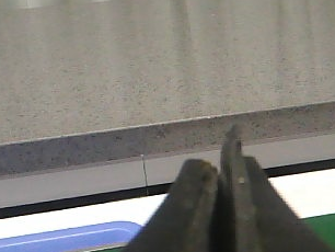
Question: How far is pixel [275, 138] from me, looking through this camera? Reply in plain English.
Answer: Pixel [275, 138] lies at roughly 63.1 centimeters from the camera.

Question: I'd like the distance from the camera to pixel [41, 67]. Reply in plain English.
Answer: The distance between the lens and pixel [41, 67] is 83.0 centimeters.

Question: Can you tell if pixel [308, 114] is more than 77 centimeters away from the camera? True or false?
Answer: False

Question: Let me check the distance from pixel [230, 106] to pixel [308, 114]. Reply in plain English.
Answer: The real-world distance between pixel [230, 106] and pixel [308, 114] is approximately 9.1 centimeters.

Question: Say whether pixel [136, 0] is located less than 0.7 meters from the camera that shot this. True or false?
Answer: False

